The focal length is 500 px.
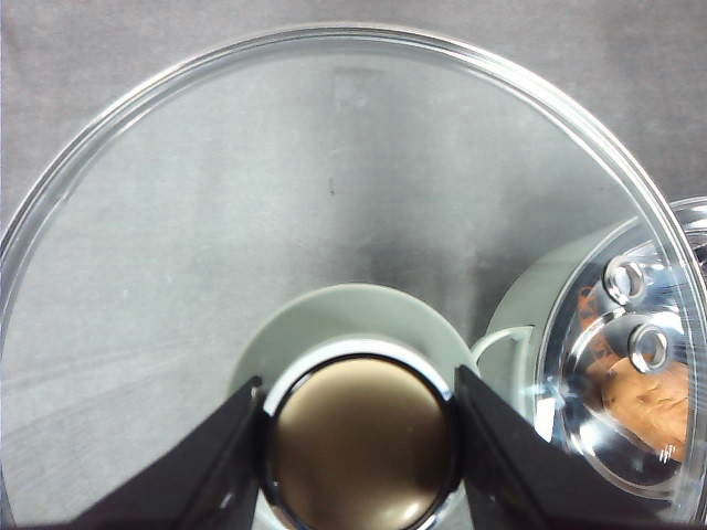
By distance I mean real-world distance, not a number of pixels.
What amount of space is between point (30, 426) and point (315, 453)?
0.400 m

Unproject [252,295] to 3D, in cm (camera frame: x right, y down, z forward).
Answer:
(-9.6, 2.6, 41.7)

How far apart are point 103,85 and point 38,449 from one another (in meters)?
0.311

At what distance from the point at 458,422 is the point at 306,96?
0.406 metres

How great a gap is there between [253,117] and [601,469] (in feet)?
1.245

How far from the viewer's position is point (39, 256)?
0.418 m

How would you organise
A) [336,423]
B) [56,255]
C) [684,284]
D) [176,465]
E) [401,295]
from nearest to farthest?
[176,465] < [336,423] < [401,295] < [684,284] < [56,255]

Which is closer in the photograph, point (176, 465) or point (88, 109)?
point (176, 465)

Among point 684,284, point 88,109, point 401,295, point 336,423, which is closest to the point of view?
point 336,423

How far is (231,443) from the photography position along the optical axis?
0.272 feet

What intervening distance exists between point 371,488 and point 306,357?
1.08 inches

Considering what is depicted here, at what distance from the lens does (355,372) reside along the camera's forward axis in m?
0.098

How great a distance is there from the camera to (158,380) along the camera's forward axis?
0.401 m

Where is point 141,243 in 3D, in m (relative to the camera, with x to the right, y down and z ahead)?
(-0.190, -0.017, 0.424)

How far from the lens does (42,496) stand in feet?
1.249

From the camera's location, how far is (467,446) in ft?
0.314

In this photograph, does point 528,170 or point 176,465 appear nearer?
point 176,465

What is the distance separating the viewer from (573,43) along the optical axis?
46.8 cm

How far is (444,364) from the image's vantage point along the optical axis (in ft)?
0.386

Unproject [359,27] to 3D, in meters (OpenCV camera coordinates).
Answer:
(-0.003, -0.079, 0.167)

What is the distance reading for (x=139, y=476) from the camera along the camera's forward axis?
0.073 meters

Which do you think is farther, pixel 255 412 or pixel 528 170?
pixel 528 170

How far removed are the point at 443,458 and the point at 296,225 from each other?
1.151 ft
